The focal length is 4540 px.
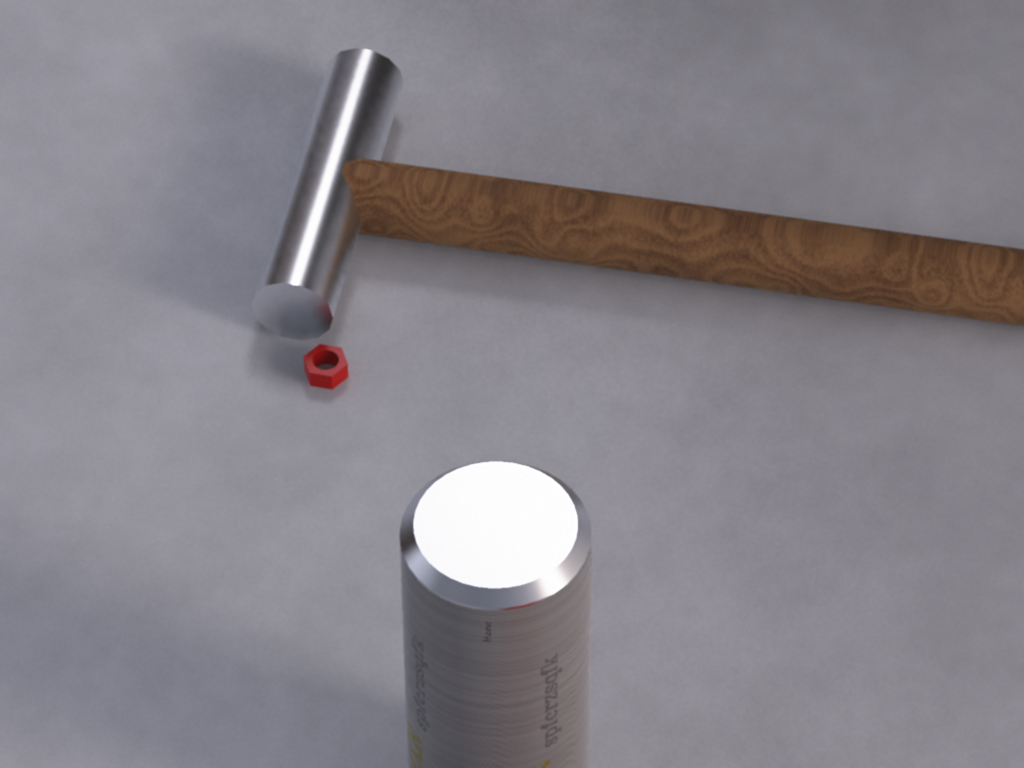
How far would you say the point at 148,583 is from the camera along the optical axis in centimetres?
140.9

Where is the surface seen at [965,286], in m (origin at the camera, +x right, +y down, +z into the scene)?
(0.146, -0.031, 1.463)

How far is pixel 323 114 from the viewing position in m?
1.511

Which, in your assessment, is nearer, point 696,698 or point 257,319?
point 696,698

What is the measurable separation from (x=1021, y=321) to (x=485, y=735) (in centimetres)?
28.3

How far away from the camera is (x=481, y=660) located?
125.2 cm

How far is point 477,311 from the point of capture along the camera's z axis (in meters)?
1.485

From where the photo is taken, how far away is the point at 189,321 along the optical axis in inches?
58.36

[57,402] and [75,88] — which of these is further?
[75,88]

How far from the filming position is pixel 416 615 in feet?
4.119

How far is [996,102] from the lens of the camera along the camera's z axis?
154.8 centimetres

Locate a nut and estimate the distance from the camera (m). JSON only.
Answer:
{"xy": [322, 358], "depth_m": 1.467}

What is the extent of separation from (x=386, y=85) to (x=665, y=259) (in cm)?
11.9

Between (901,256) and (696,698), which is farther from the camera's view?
(901,256)

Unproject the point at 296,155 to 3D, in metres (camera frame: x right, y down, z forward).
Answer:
(-0.073, -0.077, 1.533)

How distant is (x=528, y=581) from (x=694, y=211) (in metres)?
0.273

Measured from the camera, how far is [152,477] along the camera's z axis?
1.438 m

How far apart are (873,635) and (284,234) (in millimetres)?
238
